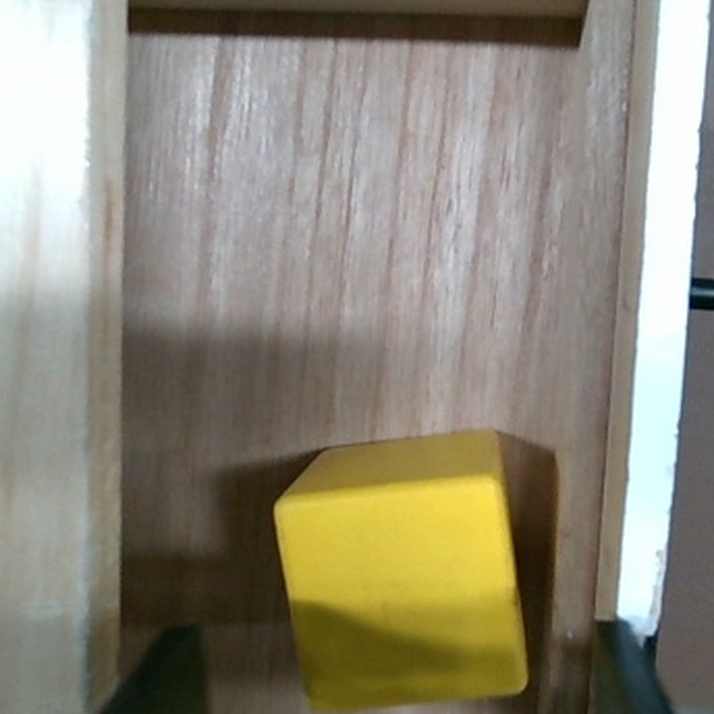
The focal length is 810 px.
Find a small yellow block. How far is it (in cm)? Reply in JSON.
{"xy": [393, 530], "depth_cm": 16.6}
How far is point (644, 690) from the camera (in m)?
0.125
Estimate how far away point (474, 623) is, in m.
0.166
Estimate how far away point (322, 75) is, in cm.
20.7
